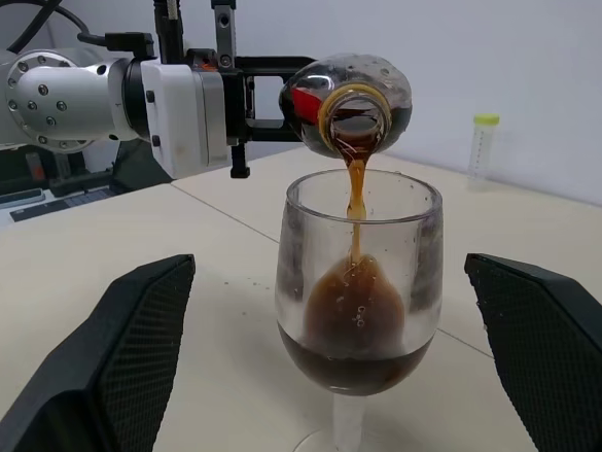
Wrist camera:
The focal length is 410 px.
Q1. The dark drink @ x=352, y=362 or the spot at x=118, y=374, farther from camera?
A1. the dark drink @ x=352, y=362

